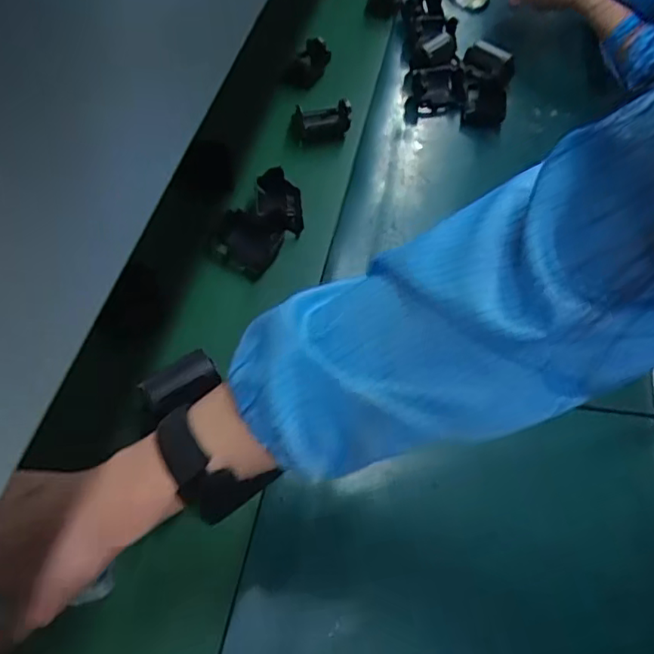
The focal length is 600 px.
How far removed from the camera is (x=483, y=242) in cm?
30.4

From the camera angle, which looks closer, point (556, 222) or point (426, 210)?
point (556, 222)

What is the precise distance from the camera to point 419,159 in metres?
0.761

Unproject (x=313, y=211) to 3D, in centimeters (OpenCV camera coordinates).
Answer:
(-1.6, -13.0, 68.4)

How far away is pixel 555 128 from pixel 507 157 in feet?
0.304

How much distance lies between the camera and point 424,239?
0.324 m

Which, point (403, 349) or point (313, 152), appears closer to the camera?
point (403, 349)

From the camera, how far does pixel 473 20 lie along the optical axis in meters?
0.984

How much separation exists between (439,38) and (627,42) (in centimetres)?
25.8

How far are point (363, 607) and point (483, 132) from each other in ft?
2.008

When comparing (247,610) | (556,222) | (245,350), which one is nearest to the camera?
(556,222)

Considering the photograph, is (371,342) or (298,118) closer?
(371,342)

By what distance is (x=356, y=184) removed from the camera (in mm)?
709

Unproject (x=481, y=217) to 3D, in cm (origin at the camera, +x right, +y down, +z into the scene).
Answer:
(8.1, -5.7, 31.5)

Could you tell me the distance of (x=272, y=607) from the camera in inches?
16.94

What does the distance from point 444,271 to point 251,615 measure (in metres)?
0.282

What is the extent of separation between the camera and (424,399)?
0.323 meters

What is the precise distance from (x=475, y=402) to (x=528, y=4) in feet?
2.565

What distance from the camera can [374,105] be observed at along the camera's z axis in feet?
2.681

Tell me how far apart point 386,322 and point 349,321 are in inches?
0.85

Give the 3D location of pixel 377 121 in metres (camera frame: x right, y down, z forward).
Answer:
(0.065, -0.266, 0.784)

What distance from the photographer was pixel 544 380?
0.311 meters

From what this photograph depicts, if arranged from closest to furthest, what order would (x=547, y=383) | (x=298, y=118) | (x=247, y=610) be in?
(x=547, y=383), (x=247, y=610), (x=298, y=118)
